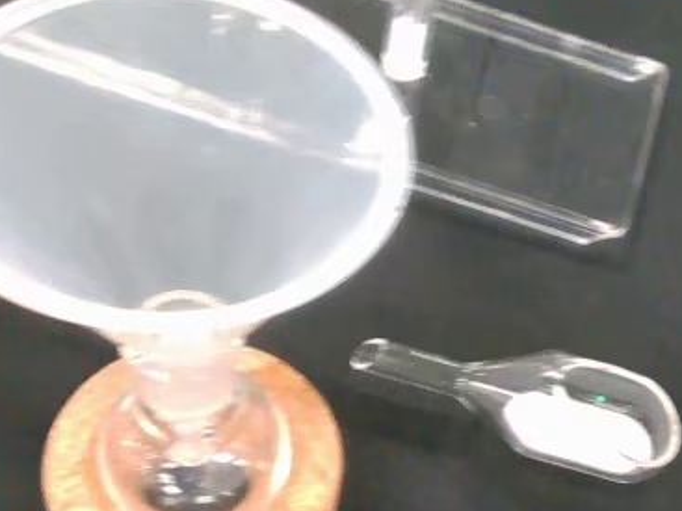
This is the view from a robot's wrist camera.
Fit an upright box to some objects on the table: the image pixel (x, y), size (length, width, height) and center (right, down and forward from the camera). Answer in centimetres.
1. glass weighing scoop: [603, 420]; [10.5, 3.0, 2.6]; [5.5, 4.6, 35.3] cm

